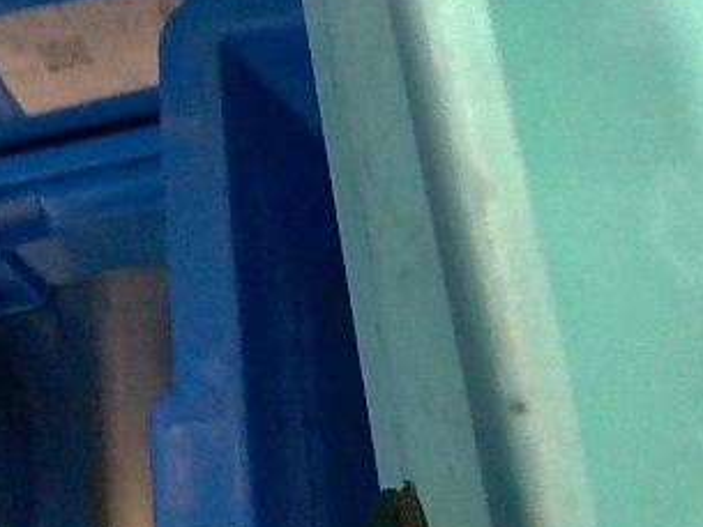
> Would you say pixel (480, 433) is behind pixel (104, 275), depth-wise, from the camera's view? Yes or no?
No.
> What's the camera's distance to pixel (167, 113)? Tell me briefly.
Pixel (167, 113) sits about 0.24 m away.
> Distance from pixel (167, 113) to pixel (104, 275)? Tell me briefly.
About 0.35 m apart.
